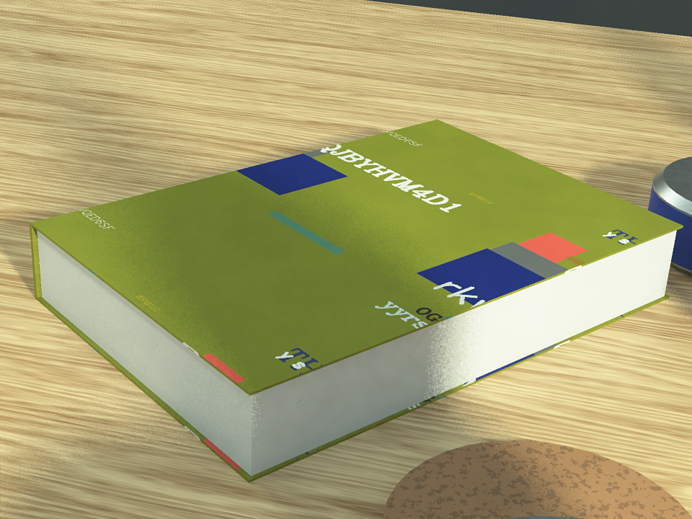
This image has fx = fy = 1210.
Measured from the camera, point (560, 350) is 48.9 cm away.
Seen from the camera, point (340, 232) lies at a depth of 49.6 cm.
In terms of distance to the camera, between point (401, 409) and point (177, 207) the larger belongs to point (177, 207).
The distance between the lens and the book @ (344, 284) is 45.6 cm.
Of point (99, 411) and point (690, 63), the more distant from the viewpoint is point (690, 63).
